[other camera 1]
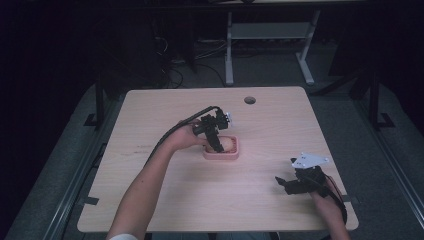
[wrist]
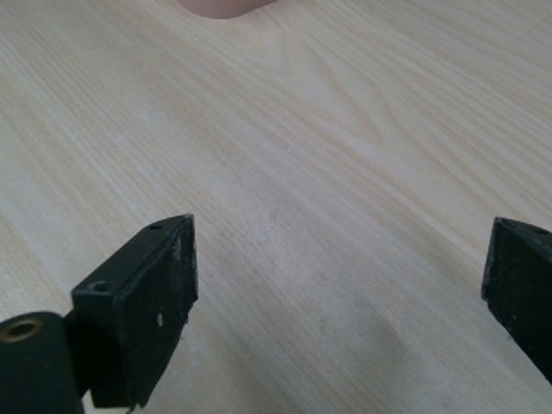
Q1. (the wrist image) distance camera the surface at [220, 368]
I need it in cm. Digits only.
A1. 11.4

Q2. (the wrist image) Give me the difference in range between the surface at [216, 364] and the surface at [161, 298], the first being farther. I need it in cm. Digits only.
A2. 3.8

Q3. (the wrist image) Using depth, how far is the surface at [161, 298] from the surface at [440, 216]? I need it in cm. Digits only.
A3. 11.2

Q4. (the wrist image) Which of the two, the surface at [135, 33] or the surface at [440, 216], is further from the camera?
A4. surface at [135, 33]

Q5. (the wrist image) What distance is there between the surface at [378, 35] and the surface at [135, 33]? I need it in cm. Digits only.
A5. 12.2

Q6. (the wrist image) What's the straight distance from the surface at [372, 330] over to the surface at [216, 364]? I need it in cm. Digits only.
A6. 5.1

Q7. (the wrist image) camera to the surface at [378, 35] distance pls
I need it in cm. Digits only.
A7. 19.5

